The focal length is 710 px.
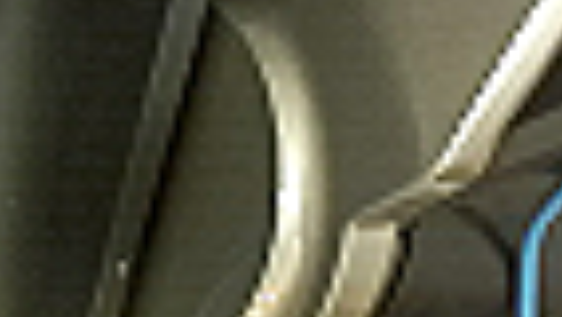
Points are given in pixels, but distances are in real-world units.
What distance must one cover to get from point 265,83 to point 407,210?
4.5 centimetres

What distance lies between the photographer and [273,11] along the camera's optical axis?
0.606ft

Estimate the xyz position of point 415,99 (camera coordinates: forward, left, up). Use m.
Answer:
(0.156, -0.027, 0.012)

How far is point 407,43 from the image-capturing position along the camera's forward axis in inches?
6.23

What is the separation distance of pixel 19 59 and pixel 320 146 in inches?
3.60

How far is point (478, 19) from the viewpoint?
0.149 m

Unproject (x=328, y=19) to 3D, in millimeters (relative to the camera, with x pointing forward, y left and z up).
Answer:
(173, -10, 32)

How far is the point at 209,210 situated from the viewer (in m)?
0.193

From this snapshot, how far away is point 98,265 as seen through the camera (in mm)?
203

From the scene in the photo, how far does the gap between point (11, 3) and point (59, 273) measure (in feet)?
0.263

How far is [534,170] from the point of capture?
17.4 centimetres

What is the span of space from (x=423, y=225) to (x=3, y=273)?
0.416ft

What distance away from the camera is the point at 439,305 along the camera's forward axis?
19.9cm

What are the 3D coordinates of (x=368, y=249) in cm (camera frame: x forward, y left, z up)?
(16.9, -2.0, -2.1)

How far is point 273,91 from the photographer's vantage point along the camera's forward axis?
0.175 metres

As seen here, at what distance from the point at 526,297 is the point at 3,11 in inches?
6.65

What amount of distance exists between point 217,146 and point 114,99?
32 millimetres

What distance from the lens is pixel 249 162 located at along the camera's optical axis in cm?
18.1
